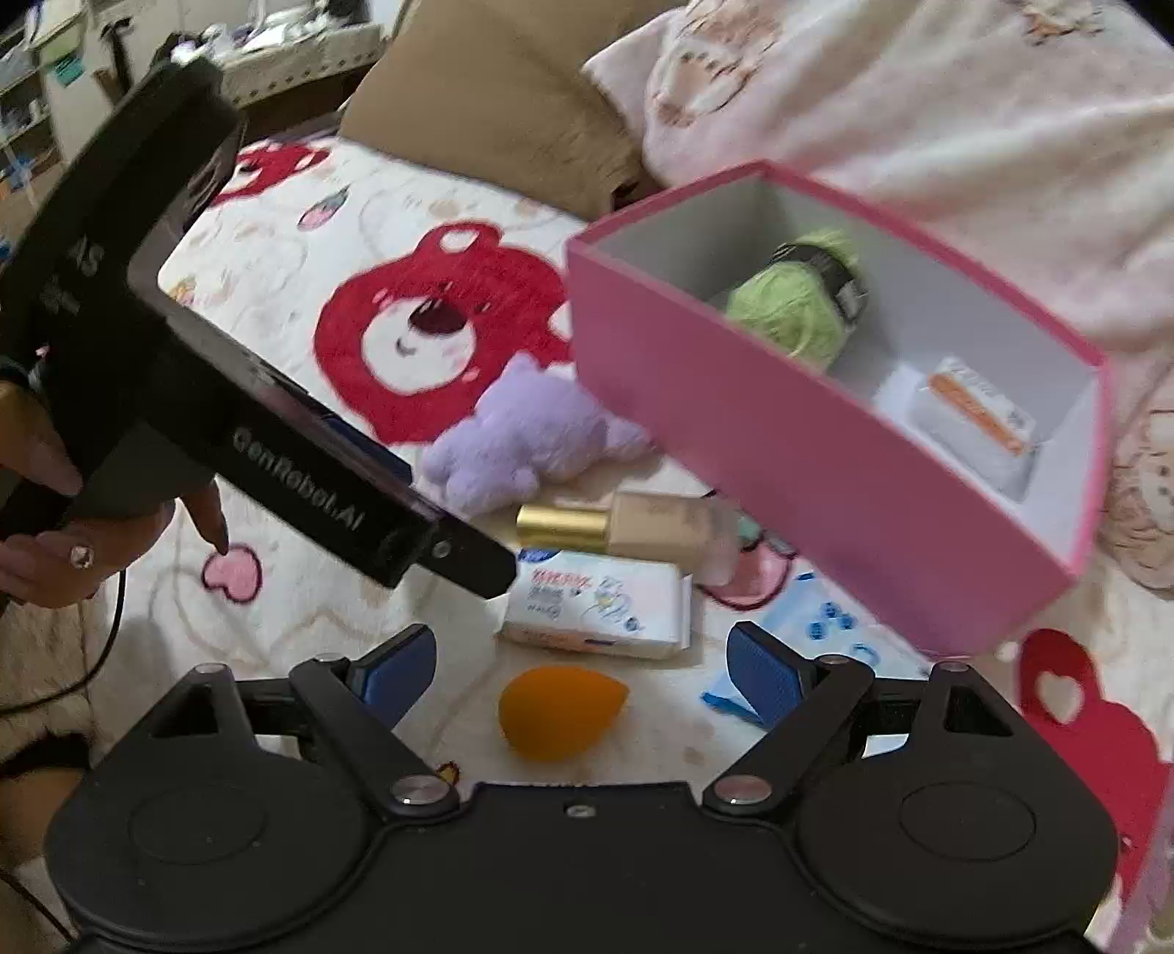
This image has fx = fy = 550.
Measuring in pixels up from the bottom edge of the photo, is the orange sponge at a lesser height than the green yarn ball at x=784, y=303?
Yes
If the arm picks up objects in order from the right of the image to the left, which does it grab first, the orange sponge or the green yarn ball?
The green yarn ball
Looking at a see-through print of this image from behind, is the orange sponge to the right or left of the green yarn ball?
Right
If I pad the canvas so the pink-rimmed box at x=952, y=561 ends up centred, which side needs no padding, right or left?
Left
